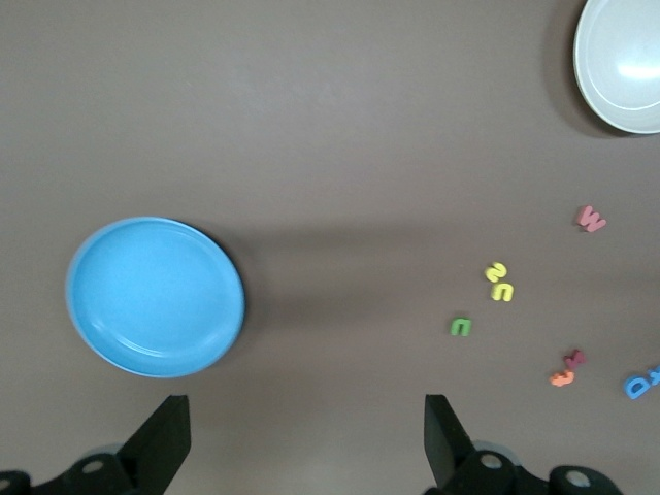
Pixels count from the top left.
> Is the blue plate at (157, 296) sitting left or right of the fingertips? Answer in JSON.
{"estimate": "left"}
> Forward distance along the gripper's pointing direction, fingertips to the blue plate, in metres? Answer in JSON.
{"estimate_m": 0.320}
